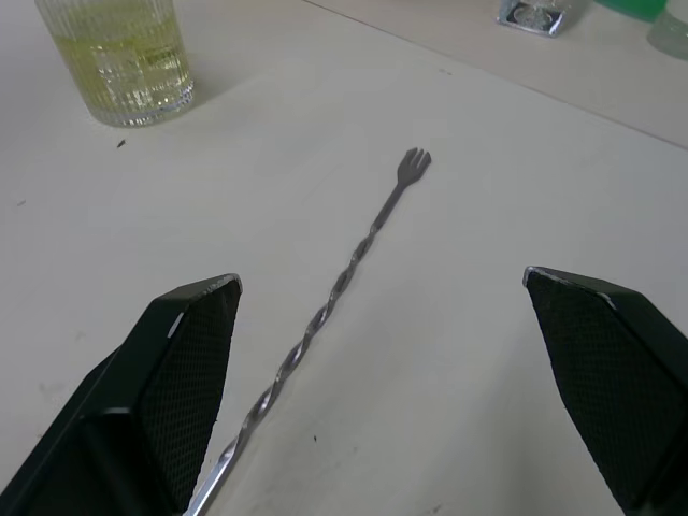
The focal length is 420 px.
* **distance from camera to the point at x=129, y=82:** 245 millimeters.
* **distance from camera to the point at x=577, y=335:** 80 millimeters.
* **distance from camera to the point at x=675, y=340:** 64 millimeters.
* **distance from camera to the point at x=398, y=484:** 138 millimeters.
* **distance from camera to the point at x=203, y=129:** 264 millimeters.
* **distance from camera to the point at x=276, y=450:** 145 millimeters.
